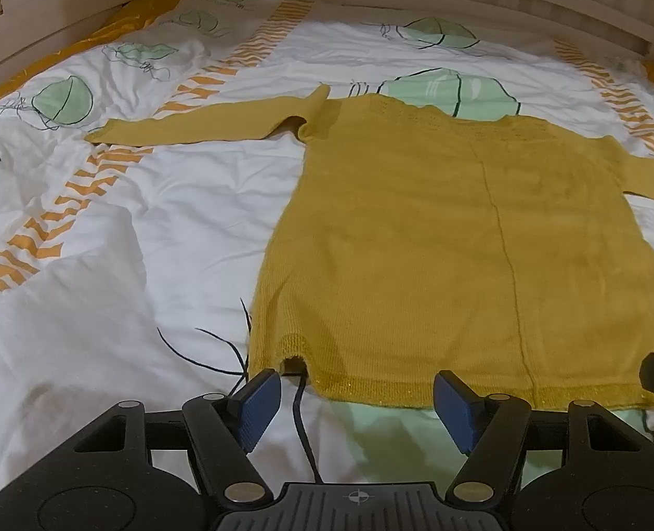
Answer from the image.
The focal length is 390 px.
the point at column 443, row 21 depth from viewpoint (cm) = 94.7
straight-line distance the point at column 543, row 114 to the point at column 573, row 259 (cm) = 36.1
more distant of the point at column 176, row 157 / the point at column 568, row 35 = point at column 568, row 35
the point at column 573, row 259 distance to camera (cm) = 29.4
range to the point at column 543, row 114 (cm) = 52.5
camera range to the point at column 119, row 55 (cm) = 61.3
